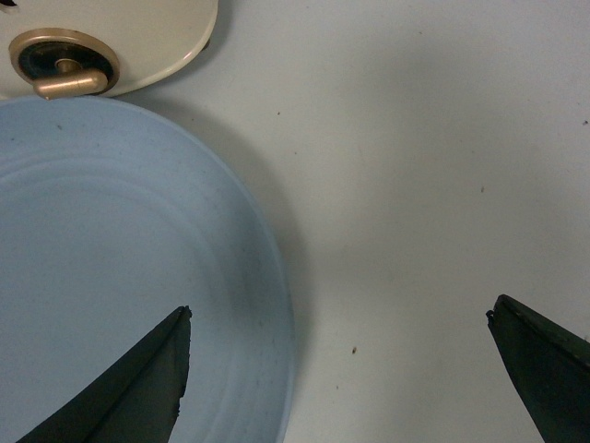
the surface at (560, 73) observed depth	0.20m
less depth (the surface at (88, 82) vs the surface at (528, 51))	The surface at (88, 82)
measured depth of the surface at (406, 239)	0.18m
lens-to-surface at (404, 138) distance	0.19m
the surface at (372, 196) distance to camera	0.18m
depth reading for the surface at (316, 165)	0.19m
